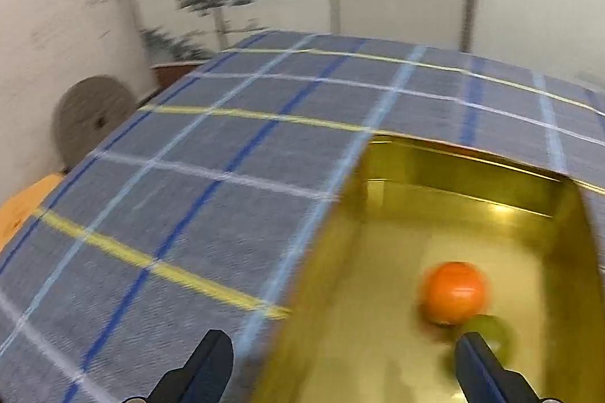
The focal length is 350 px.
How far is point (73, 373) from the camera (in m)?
0.186
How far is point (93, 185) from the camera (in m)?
0.321
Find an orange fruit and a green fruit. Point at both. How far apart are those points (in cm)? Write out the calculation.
Orange fruit: at (453, 294), depth ≈ 19.1 cm
Green fruit: at (497, 335), depth ≈ 17.3 cm
Difference in the image plane ≈ 3.0 cm
Depth difference = 19.1 - 17.3 = 1.8 cm
Total distance = sqrt(difference in the image plane^2 + depth difference^2) = sqrt(3.0^2 + 1.8^2) = 3.5 cm
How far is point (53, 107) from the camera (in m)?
1.028
